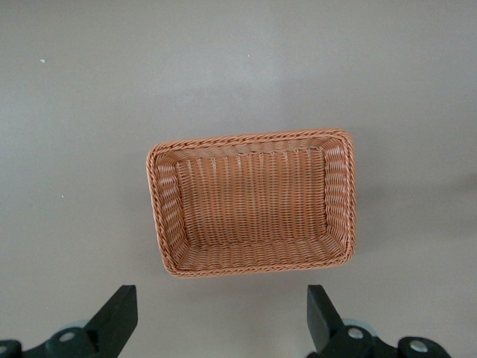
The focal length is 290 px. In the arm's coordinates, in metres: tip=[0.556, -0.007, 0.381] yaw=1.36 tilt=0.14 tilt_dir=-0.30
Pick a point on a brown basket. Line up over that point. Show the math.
Brown basket: at (249, 203)
Going straight down, the gripper lands at: (237, 168)
Offset right in the image: about 0.021 m
Offset up in the image: about -0.066 m
Image right, in the arm's axes = (cos(yaw), sin(yaw)) = (cos(1.36), sin(1.36)) = (0.209, 0.978)
Image up, in the arm's axes = (-sin(yaw), cos(yaw)) = (-0.978, 0.209)
Move = offset right * image right + offset up * image up = 0.021 * (0.209, 0.978) + (-0.066) * (-0.978, 0.209) = (0.069, 0.007) m
Target = tip + move = (0.556, -0.007) + (0.069, 0.007) = (0.625, 0.000) m
Length of the move = sqrt(0.069^2 + 0.007^2) = 0.069 m
Lined up to begin with (within 0.02 m)? 0.069 >= 0.02, so no
